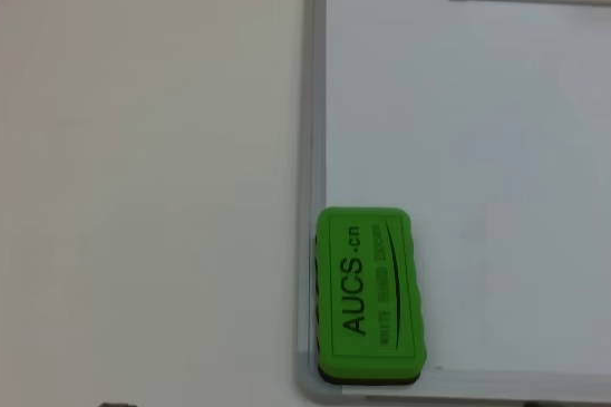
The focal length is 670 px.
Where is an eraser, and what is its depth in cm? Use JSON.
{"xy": [371, 342], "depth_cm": 37.1}
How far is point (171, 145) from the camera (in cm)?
47.7
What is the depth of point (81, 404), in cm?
36.9
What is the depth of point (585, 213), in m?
0.465
